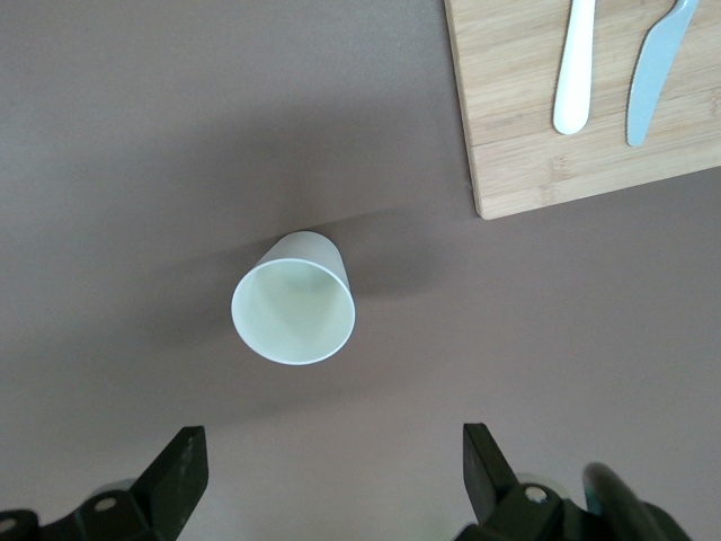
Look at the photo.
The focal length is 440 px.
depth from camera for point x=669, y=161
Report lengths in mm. 305 mm
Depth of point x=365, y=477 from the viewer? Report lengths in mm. 443 mm
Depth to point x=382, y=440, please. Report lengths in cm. 42.3 cm
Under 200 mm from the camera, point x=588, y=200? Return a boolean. false
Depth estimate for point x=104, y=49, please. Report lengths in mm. 282 mm
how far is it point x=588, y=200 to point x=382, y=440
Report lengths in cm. 28.2 cm
